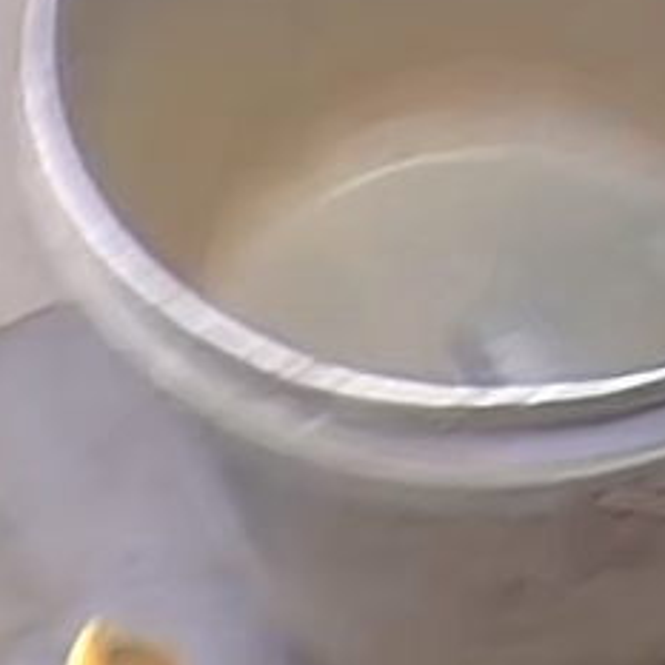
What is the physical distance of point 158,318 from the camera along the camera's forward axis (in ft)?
1.745

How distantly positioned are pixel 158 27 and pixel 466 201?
22.1 cm

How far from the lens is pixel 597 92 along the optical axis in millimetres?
808

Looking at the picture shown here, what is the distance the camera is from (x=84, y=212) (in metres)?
0.538

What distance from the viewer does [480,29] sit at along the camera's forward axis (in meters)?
0.776

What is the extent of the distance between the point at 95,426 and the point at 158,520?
57 mm

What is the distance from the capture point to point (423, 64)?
0.794m

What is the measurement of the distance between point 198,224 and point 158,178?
0.144ft

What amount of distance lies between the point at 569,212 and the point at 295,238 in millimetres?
140

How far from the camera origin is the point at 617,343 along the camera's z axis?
2.748ft

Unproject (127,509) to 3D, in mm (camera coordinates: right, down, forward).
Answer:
(-103, 89, 867)

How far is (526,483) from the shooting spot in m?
0.524

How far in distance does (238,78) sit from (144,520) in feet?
0.780

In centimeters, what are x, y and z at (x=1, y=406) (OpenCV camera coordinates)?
(-16.9, 3.8, 88.5)

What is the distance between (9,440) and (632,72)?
14.11 inches

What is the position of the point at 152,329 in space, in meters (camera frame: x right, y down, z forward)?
(-0.056, -0.001, 0.542)

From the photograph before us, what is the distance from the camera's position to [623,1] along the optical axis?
0.760 metres

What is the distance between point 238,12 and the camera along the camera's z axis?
0.715 metres
